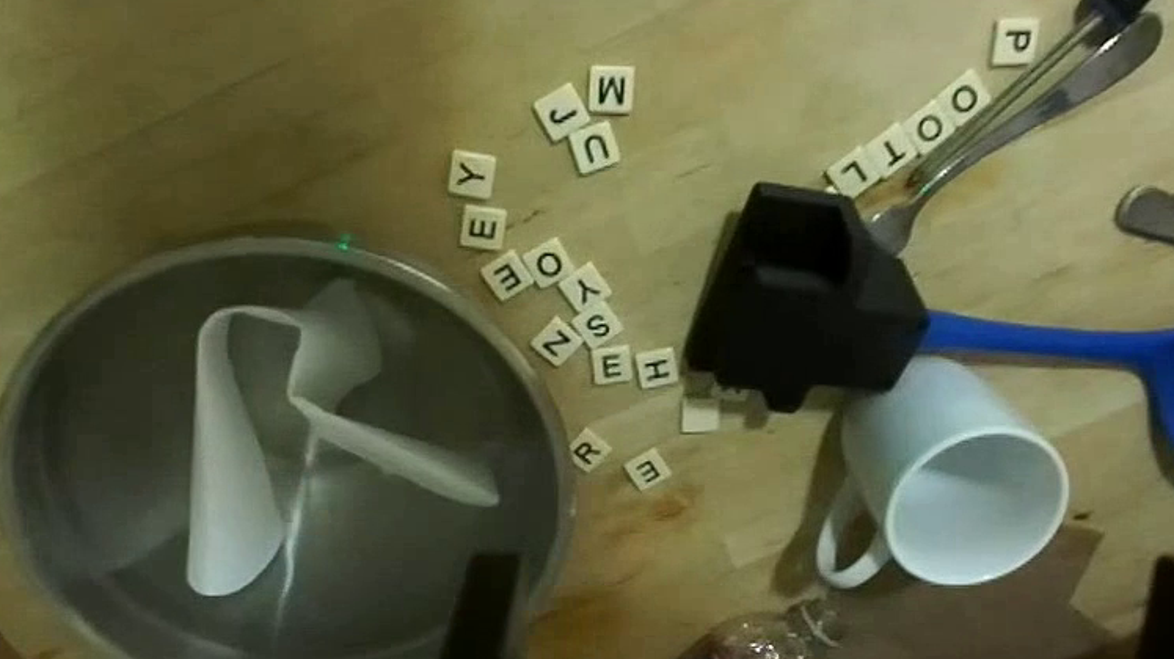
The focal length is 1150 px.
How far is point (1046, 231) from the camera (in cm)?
54.6
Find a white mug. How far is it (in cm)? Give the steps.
Pixel: (962, 517)
Opposite edges: (942, 358), (942, 584)
Apparent span = 584 - 358 = 226 px
Real span ~ 10.6 cm
Depth = focal length * real span / apparent span = 1150 * 10.6 / 226 = 53.9 cm
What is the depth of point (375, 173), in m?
0.495
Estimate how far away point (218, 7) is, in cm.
45.5
